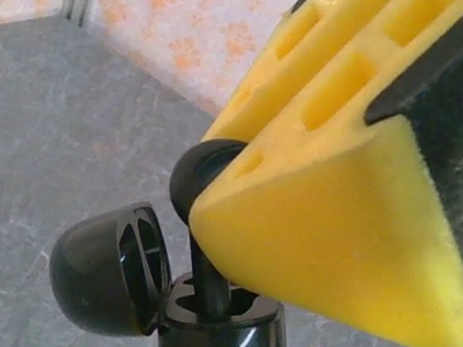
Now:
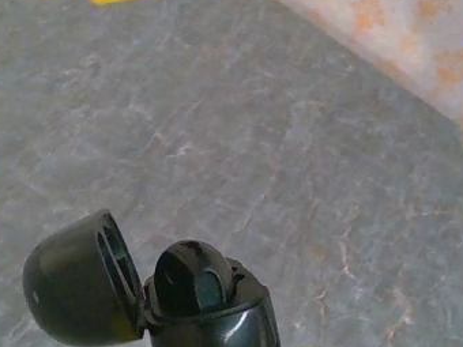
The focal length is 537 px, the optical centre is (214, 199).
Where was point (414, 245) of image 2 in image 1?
out of view
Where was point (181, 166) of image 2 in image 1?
hidden
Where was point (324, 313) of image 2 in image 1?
out of view
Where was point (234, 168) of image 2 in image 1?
hidden
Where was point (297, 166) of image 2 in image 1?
hidden
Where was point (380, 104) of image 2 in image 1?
hidden
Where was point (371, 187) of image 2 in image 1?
hidden
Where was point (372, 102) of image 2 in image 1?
hidden
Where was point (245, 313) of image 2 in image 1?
on the gripper
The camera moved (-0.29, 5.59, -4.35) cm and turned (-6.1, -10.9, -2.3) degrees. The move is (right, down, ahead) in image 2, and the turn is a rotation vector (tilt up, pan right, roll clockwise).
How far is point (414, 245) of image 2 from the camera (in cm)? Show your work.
In image 1: out of view, so can't triangulate
Depth by eye ≈ 52.3 cm
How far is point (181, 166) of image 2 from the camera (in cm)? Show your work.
In image 1: hidden, so can't triangulate
Depth by eye ≈ 50.8 cm
